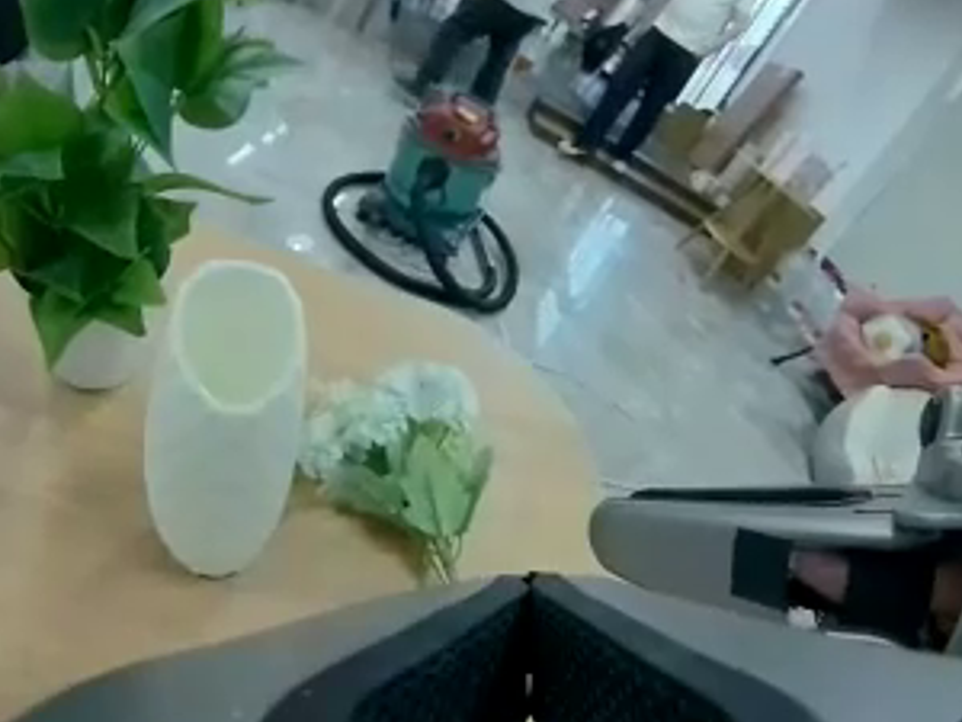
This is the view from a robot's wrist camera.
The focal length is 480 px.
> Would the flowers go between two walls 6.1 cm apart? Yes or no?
No
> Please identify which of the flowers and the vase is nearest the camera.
vase
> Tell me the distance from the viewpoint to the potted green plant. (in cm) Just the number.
18.3
